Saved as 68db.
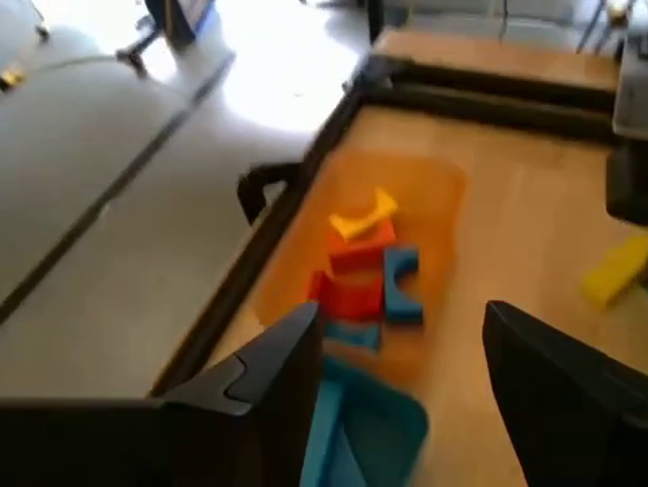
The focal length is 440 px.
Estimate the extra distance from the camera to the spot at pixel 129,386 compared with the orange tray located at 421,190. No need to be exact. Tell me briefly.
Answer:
By about 878 mm.
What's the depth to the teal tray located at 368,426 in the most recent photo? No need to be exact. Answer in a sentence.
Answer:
I'd estimate 304 mm.
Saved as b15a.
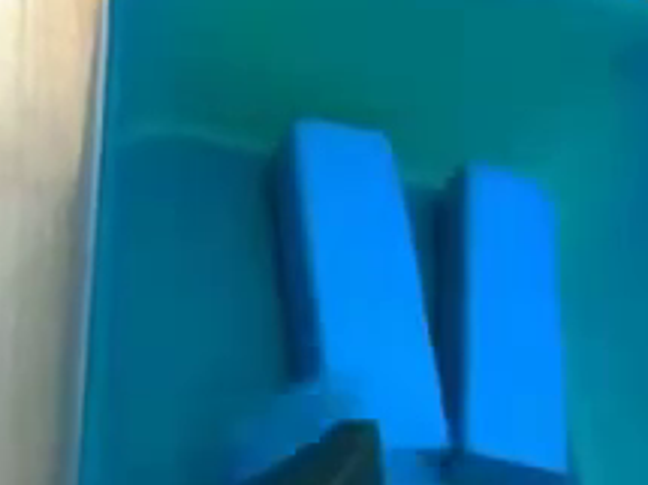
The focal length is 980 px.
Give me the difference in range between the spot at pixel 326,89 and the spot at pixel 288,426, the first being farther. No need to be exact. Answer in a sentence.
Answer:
I'd say 31 mm.
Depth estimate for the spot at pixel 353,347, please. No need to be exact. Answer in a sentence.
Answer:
It's roughly 188 mm from the lens.
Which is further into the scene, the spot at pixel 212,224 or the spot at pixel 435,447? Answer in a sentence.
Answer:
The spot at pixel 212,224 is further.
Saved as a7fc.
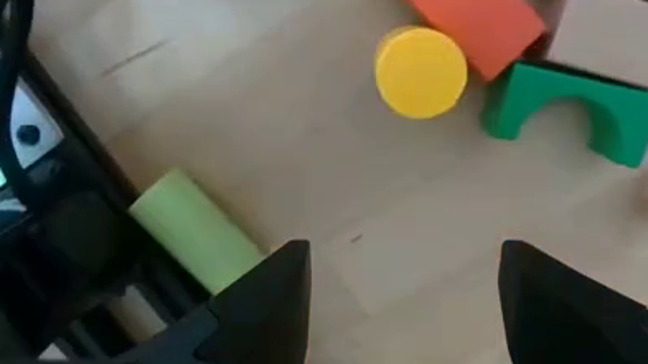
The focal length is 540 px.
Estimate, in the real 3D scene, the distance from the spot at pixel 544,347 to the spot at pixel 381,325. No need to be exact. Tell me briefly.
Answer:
Around 195 mm.
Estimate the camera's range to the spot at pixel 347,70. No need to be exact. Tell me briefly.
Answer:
Somewhere near 233 mm.
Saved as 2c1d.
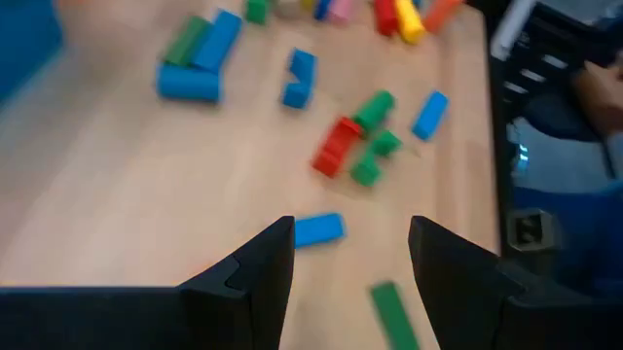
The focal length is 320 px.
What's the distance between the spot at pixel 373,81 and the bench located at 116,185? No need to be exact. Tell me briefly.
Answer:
324 mm
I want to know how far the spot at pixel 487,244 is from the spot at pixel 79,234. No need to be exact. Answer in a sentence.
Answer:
The distance is about 423 mm.
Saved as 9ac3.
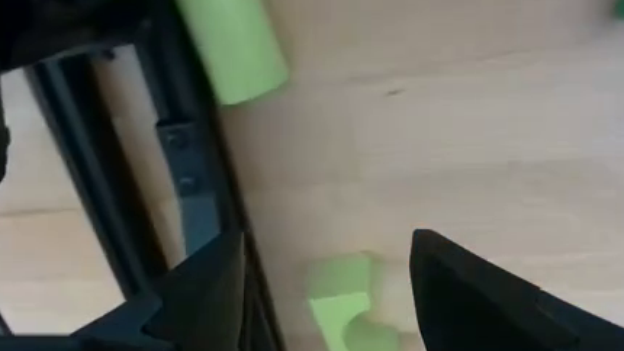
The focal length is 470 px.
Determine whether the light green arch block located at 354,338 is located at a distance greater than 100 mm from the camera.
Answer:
Yes
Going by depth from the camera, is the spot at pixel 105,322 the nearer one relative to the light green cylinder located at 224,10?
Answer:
Yes
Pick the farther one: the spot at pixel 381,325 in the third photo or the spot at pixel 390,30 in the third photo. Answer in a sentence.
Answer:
The spot at pixel 381,325 in the third photo sits farther back.
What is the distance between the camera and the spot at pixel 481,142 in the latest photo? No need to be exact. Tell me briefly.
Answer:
About 201 mm from the camera.
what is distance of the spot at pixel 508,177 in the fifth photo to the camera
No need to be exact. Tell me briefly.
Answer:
About 207 mm.
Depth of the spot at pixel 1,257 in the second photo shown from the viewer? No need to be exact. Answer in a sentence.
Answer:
It's roughly 193 mm from the lens.
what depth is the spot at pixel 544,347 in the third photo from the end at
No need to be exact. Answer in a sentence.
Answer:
The depth is 83 mm.
